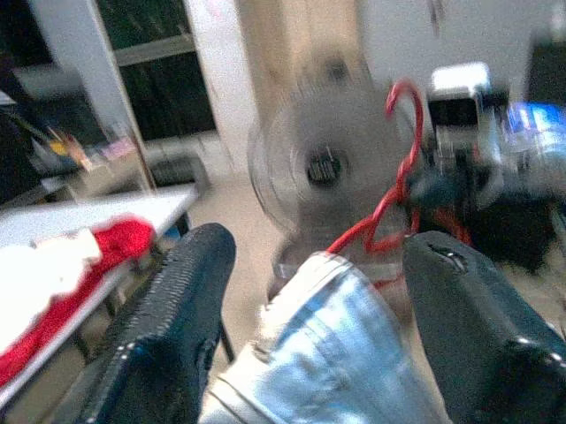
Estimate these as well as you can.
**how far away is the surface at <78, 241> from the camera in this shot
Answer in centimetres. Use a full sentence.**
The distance from the camera to the surface at <78, 241> is 82.0 cm.

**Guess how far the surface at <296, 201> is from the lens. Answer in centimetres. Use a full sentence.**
Seen from the camera, the surface at <296, 201> lies at a depth of 111.7 cm.

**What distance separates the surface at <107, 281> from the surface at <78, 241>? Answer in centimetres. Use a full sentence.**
A string stretched from the surface at <107, 281> to the surface at <78, 241> would measure 19.9 cm.

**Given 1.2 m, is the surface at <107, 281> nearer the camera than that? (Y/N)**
Y.

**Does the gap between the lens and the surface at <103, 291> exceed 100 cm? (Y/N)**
N.

